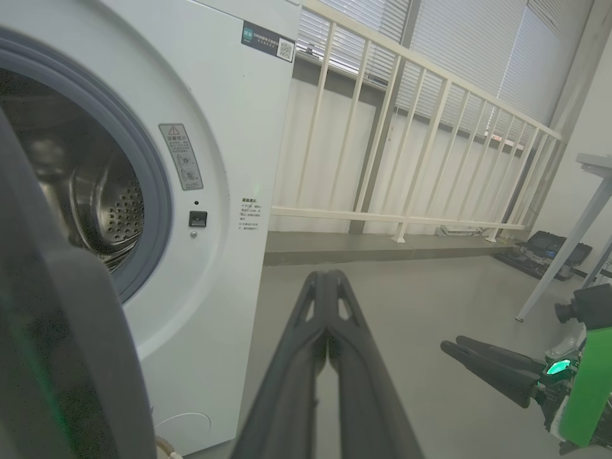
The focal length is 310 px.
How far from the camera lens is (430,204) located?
168.0 cm

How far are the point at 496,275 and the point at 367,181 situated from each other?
0.918 m

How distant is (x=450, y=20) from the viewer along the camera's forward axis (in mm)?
1411

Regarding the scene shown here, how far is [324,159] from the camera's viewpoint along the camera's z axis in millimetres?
1398

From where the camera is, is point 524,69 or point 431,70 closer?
point 431,70

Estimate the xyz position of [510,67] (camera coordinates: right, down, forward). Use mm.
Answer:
(1184, -938, 1686)

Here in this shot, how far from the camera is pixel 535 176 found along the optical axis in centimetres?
205.2

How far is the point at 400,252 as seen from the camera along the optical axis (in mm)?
1590

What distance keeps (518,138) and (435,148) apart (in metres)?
0.666

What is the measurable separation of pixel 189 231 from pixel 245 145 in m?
0.129

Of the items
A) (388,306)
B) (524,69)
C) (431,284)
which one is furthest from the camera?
(524,69)

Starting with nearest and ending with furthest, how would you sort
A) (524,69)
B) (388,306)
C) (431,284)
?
(388,306) → (431,284) → (524,69)

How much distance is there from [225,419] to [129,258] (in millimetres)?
341

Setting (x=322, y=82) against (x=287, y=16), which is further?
(x=322, y=82)

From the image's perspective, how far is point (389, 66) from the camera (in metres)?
1.324

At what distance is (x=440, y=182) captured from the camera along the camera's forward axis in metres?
1.633

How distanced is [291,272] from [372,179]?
1.976 ft

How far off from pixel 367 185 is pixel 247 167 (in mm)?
1184

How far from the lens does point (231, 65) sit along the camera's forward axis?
1.148 feet

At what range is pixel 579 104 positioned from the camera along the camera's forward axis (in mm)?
2012

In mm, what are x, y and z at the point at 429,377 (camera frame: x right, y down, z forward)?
(342, 413, 856)

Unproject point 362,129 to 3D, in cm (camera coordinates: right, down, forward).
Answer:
(25.7, -45.5, 140.9)

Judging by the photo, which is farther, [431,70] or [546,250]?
[546,250]
